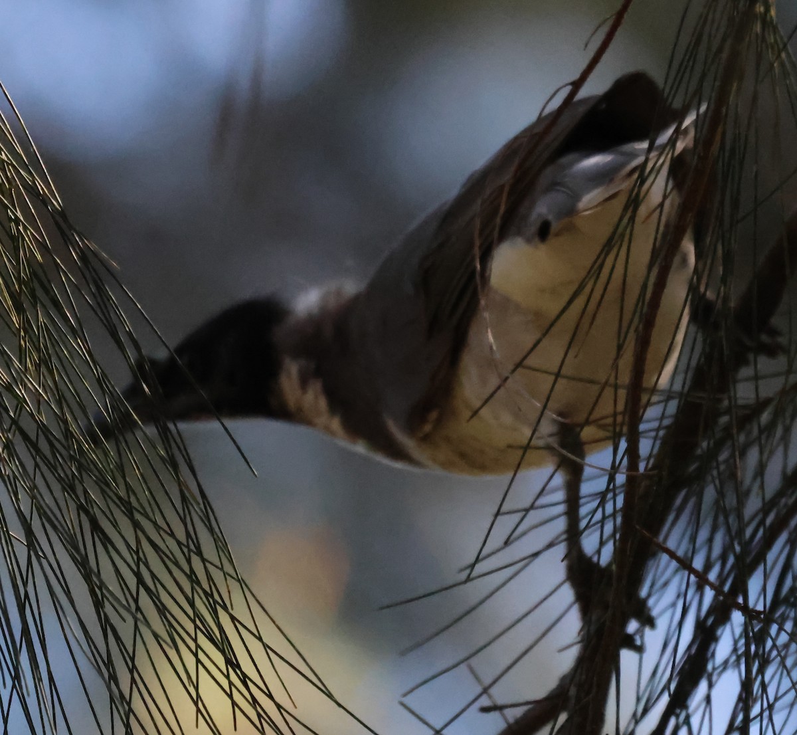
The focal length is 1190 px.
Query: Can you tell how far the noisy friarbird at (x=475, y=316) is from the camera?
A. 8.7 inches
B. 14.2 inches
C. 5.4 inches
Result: B. 14.2 inches
